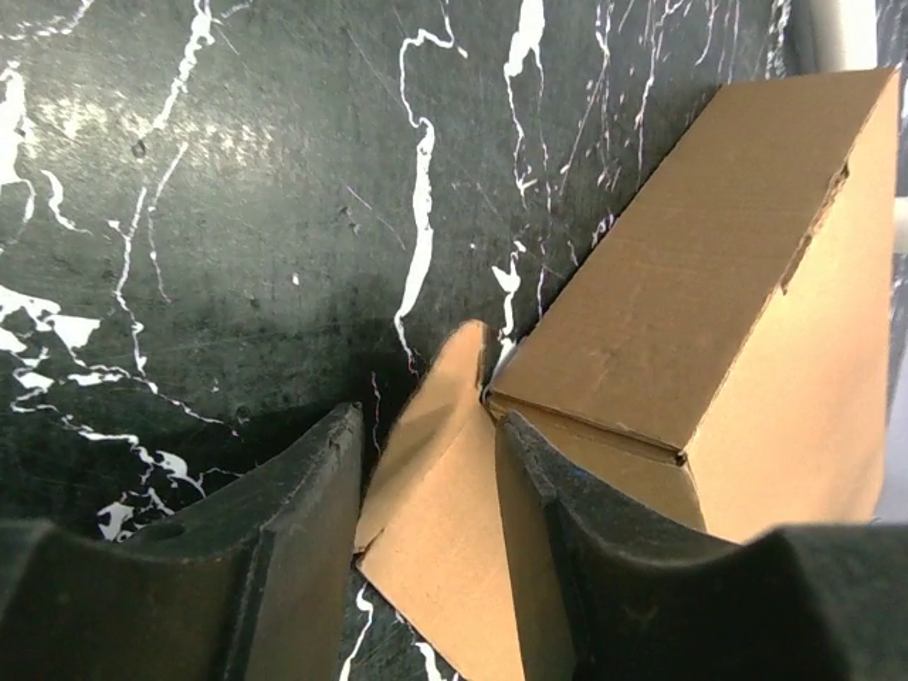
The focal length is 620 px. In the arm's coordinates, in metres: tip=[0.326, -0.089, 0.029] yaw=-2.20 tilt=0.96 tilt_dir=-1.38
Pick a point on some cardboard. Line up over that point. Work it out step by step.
Cardboard: at (695, 372)
Spot straight below the gripper: (386, 405)
Offset right in the image ~ 0.055 m
Offset up in the image ~ 0.009 m
Image right, in the arm's axes = (cos(yaw), sin(yaw)) = (cos(-2.20), sin(-2.20)) = (-0.589, -0.808)
Image up, in the arm's axes = (-sin(yaw), cos(yaw)) = (0.808, -0.589)
Move = offset right * image right + offset up * image up = 0.055 * (-0.589, -0.808) + 0.009 * (0.808, -0.589) = (-0.025, -0.050) m
Goal = tip + move = (0.326, -0.089) + (-0.025, -0.050) = (0.301, -0.139) m
Distance to move = sqrt((-0.025)**2 + (-0.050)**2) = 0.056 m
Already lined up (within 0.02 m)? 0.056 >= 0.02, so no
